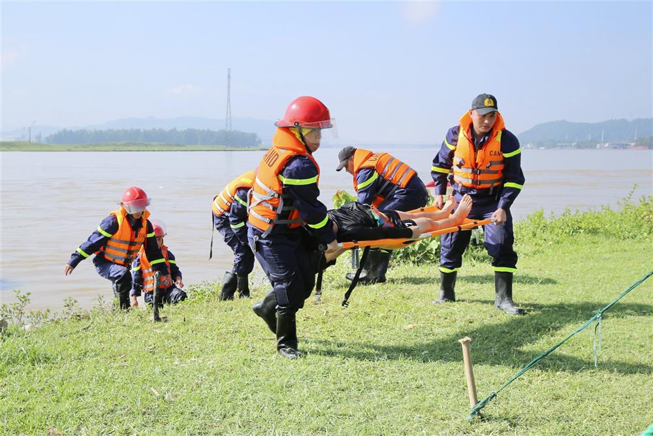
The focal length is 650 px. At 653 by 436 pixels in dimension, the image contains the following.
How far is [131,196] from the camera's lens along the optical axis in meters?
8.24

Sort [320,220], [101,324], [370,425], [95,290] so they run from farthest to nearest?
1. [95,290]
2. [101,324]
3. [320,220]
4. [370,425]

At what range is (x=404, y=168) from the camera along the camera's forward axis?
347 inches

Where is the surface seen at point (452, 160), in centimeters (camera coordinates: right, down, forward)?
(145, -66, 750)

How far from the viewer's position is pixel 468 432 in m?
4.17

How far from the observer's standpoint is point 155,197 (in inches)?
987

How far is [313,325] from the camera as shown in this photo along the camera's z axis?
6766 millimetres

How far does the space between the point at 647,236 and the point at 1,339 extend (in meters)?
11.1

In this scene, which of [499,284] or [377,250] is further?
[377,250]

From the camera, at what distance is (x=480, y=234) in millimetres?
11258

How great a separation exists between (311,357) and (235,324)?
4.59 ft

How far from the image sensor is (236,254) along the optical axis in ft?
28.8

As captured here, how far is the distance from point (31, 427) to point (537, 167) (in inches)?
2059

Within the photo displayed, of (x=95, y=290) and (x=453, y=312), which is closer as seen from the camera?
(x=453, y=312)

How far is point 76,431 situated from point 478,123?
16.0ft

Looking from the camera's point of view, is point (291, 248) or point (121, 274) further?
point (121, 274)

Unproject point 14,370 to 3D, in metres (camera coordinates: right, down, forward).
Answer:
(-2.47, 1.21, 5.15)

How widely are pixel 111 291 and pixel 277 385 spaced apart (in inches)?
270

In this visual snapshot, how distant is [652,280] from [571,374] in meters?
4.24

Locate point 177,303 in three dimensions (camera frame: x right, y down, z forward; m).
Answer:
(-2.03, 1.16, 8.84)

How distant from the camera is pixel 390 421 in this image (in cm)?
432

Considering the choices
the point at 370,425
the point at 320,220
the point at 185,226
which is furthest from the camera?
the point at 185,226

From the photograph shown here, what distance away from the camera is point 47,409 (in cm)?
443
